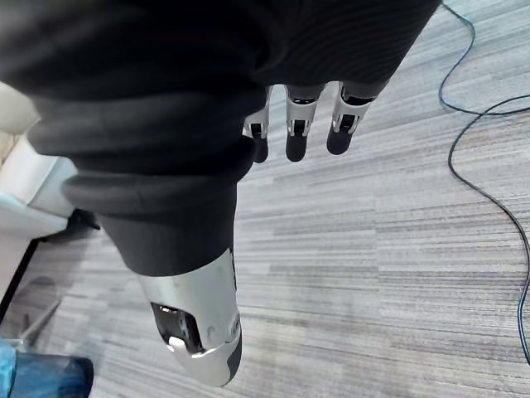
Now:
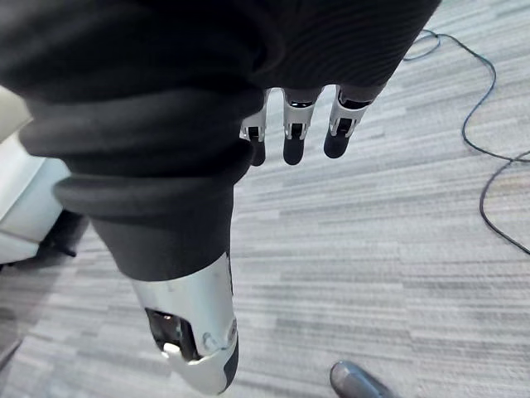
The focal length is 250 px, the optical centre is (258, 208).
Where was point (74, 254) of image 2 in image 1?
[98, 228]
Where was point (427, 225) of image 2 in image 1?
[401, 178]
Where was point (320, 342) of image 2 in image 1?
[304, 280]
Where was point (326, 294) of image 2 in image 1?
[311, 243]
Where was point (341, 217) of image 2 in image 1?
[327, 178]
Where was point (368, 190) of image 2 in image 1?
[351, 152]
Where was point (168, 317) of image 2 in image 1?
on the gripper
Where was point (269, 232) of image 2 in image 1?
[265, 195]
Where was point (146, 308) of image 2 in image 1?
on the gripper
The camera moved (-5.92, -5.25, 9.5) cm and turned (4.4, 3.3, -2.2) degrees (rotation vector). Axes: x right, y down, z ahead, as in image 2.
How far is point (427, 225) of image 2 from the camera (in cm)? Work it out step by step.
Match in image 1: (401, 178)
Lens distortion: small
With the camera's turn undone = (401, 178) rotated by (-4.4, -3.3, 2.2) degrees = (382, 203)
Disparity in x = 382 - 427 = -45 px
Pixels from centre = 382 - 258 = 124 px
Depth = (focal length · move right - pixels from centre · move ahead) / disparity = (250 · (-5.92) - 124 · 9.5) / (-45) = (-1480 - 1178) / (-45) = -2658 / (-45) = 59.1 cm
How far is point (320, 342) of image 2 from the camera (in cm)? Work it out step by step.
Match in image 1: (304, 280)
Lens distortion: small
With the camera's turn undone = (304, 280) rotated by (-4.4, -3.3, 2.2) degrees = (287, 302)
Disparity in y = 302 - 342 = -40 px
Pixels from centre = 302 - 208 = 94 px
Depth = (focal length · move down - pixels from centre · move ahead) / disparity = (250 · (-5.25) - 94 · 9.5) / (-40) = (-1312.5 - 893) / (-40) = -2205.5 / (-40) = 55.1 cm
